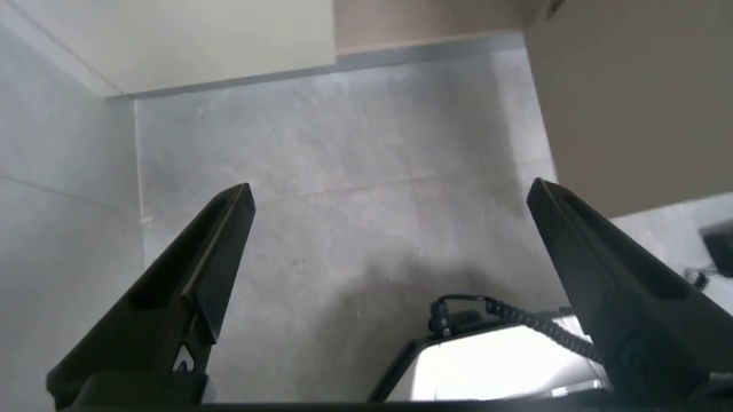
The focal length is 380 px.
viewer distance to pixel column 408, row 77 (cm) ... 81.1
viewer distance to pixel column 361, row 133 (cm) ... 78.9
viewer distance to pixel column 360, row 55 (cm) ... 67.2
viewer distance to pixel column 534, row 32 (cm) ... 65.3
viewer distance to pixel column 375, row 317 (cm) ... 72.7
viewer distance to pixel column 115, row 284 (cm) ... 62.7
